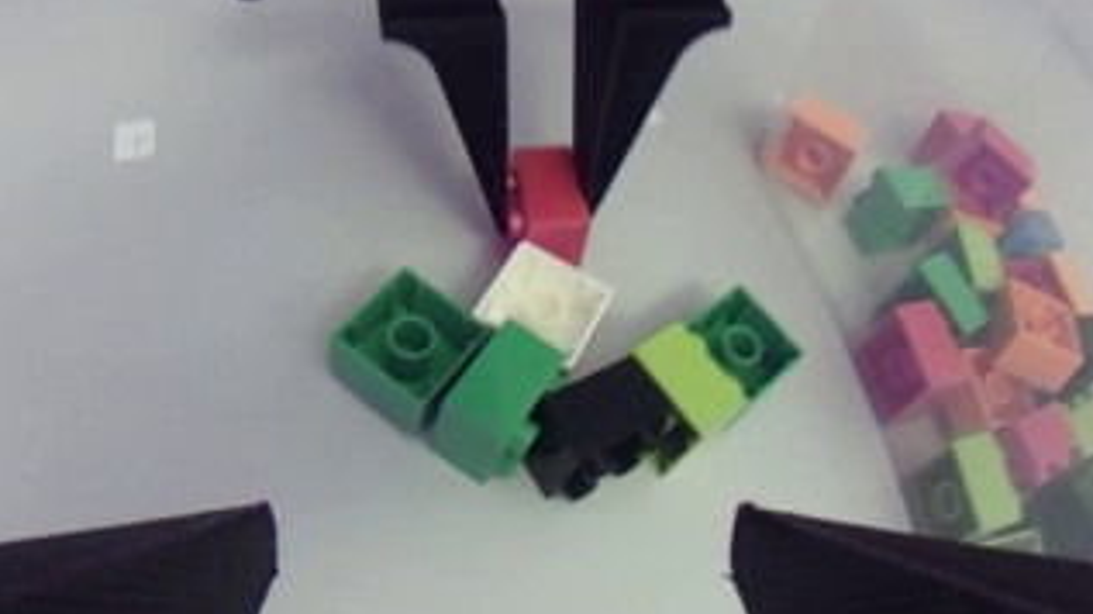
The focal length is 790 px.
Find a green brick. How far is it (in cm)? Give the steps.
Location: (401, 346)
Endpoints: (365, 398), (439, 298)
Size in pixels = sqrt((439 - 365)**2 + (398 - 298)**2) = 124 px
True size ~ 3.6 cm
Distance from the camera = focal length * true size / size in pixels = 790 * 3.6 / 124 = 22.9 cm
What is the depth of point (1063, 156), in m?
0.156
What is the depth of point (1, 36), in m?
0.267
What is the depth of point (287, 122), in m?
0.271
